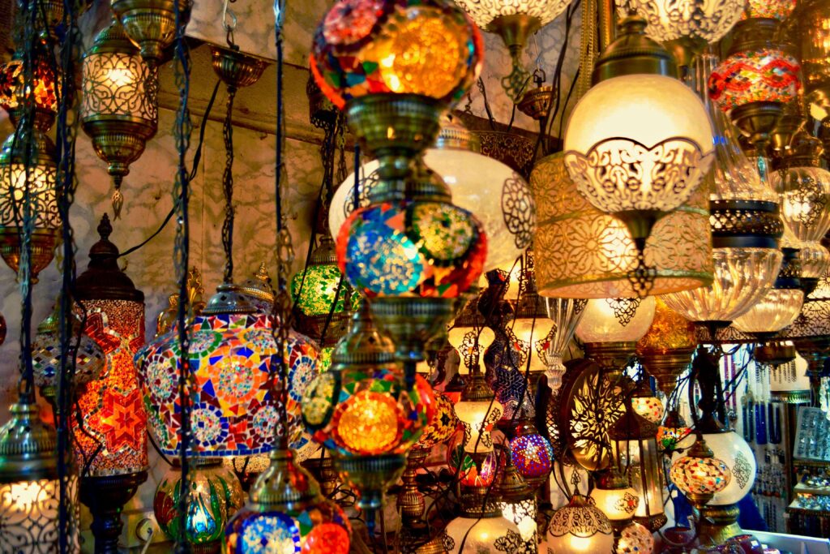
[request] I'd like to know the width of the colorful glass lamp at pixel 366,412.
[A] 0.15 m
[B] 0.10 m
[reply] [A] 0.15 m
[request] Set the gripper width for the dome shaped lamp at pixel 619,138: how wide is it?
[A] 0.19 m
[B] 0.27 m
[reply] [A] 0.19 m
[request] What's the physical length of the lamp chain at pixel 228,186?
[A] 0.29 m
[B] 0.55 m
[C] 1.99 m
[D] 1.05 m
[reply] [A] 0.29 m
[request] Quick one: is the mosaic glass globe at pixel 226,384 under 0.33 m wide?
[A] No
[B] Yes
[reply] [B] Yes
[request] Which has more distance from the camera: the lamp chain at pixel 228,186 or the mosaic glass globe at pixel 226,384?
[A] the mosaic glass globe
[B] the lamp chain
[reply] [B] the lamp chain
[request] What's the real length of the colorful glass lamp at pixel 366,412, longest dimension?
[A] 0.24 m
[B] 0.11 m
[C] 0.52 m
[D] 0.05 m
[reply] [A] 0.24 m
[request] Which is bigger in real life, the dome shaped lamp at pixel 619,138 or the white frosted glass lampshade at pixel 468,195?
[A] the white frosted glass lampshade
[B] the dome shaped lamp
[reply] [B] the dome shaped lamp
